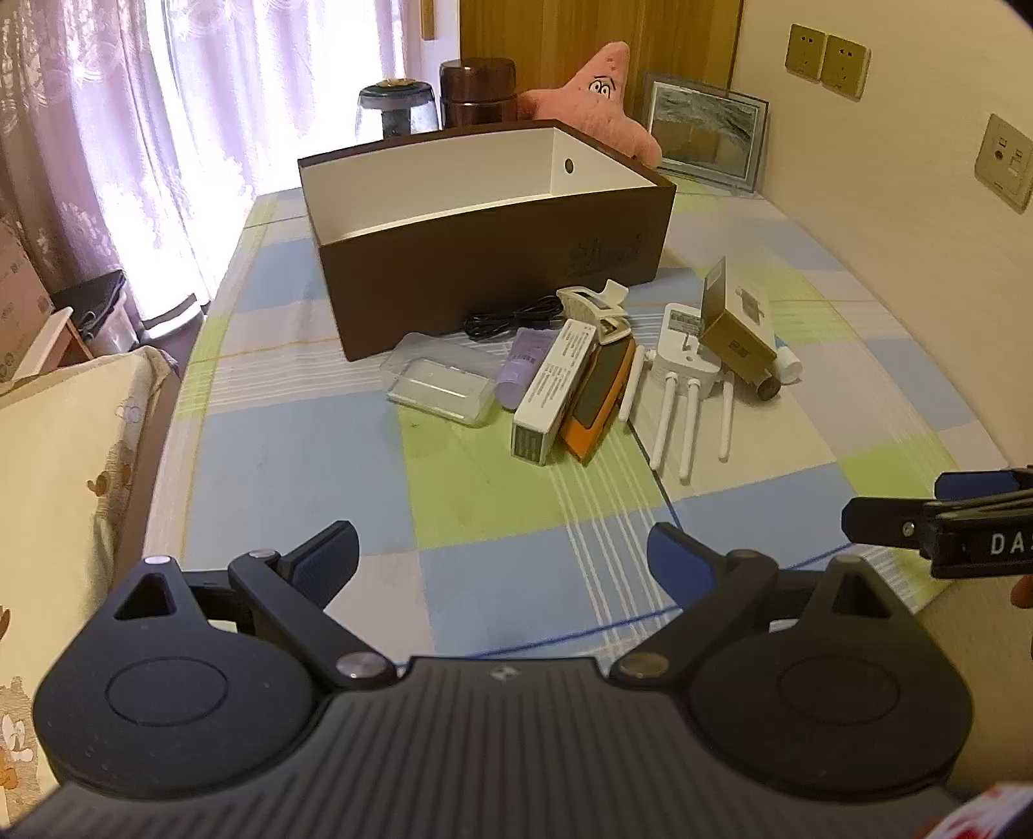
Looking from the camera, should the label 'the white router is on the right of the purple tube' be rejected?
no
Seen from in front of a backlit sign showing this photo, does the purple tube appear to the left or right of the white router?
left
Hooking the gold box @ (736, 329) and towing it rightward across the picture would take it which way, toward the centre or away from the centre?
away from the centre
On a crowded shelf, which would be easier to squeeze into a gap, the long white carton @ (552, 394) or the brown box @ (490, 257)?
the long white carton
